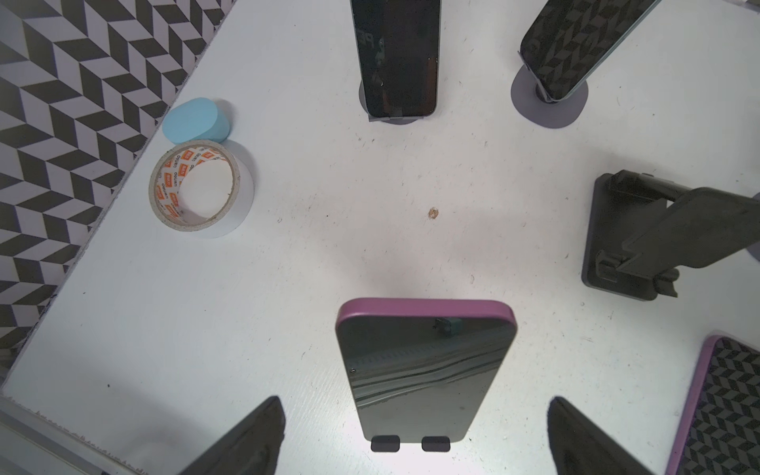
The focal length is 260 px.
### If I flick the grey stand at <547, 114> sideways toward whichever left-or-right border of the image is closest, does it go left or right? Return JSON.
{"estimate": "right"}

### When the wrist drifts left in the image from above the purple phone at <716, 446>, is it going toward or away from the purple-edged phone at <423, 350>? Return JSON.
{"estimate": "toward"}

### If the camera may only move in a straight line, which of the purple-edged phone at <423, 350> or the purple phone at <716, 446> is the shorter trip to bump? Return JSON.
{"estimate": "the purple-edged phone"}

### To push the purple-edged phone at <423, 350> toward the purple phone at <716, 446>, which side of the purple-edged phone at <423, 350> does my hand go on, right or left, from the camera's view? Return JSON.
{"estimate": "left"}

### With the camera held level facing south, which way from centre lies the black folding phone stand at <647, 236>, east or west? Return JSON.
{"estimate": "west"}

